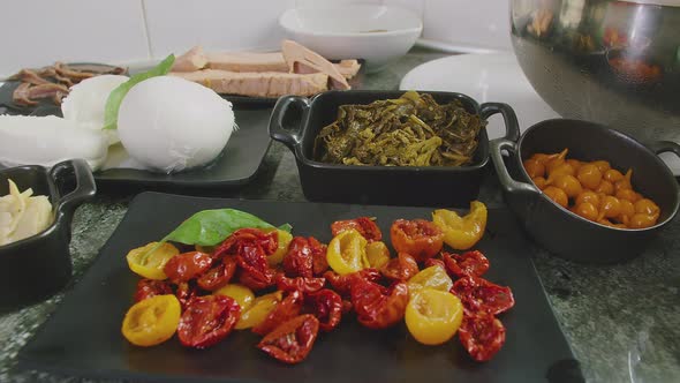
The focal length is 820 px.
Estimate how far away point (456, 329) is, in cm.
50.7
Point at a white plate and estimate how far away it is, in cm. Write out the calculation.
Location: (483, 85)
Edge pixels: (414, 68), (558, 114)
Span in the image = √((558 - 414)² + (114 - 68)²) = 151 px
Physical span ≈ 14.5 cm
Depth = focal length · physical span / span in the image = 820 · 14.5 / 151 = 78.7 cm
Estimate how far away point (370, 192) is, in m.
0.606
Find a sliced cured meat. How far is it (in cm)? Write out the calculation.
Location: (258, 82)
Edge pixels: (171, 74), (326, 85)
Span in the image = √((326 - 171)² + (85 - 74)²) = 155 px
Physical span ≈ 14.9 cm
Depth = focal length · physical span / span in the image = 820 · 14.9 / 155 = 78.8 cm
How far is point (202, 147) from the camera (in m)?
0.649
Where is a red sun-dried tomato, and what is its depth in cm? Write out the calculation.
Location: (208, 321)
Edge pixels: (180, 339), (235, 302)
Span in the image = √((235 - 180)² + (339 - 302)²) = 66 px
Physical span ≈ 4.1 cm
Depth = focal length · physical span / span in the image = 820 · 4.1 / 66 = 50.9 cm
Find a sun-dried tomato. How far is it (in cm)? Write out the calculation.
Location: (292, 339)
Edge pixels: (267, 353), (318, 323)
Span in the image = √((318 - 267)² + (353 - 323)²) = 59 px
Physical span ≈ 3.6 cm
Depth = focal length · physical span / span in the image = 820 · 3.6 / 59 = 50.0 cm
